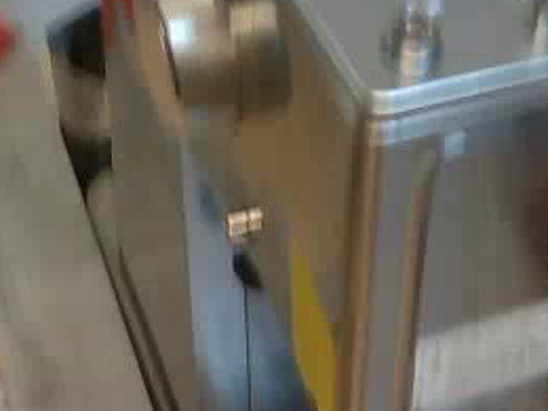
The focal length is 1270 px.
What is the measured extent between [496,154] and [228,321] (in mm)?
203

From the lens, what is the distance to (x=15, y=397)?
482 millimetres

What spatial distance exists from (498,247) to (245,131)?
72 mm

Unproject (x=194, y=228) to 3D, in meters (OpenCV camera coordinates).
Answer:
(-0.023, 0.007, 0.374)

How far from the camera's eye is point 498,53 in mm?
203

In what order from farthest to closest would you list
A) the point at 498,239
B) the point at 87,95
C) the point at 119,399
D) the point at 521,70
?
the point at 87,95, the point at 119,399, the point at 498,239, the point at 521,70

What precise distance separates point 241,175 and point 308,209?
53 millimetres

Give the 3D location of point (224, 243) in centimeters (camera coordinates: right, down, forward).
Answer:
(-1.5, 1.1, 38.0)

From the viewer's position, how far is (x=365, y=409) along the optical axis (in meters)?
0.251

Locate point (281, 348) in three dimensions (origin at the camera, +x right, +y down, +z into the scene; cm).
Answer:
(0.2, 4.6, 41.2)

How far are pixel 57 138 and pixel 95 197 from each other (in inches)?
1.66

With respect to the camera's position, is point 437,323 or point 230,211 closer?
point 437,323

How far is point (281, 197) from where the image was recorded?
0.257 meters

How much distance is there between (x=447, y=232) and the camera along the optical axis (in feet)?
0.718

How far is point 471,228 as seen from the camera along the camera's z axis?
22.0 centimetres

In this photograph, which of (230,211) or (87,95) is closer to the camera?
(230,211)

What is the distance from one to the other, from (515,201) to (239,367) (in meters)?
0.211

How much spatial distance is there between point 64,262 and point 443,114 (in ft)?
1.144

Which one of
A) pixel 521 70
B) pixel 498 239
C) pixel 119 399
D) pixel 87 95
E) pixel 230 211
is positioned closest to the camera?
pixel 521 70

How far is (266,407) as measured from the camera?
1.415ft

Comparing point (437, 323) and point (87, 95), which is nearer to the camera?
point (437, 323)

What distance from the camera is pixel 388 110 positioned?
197mm

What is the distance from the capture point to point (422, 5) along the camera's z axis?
0.692ft
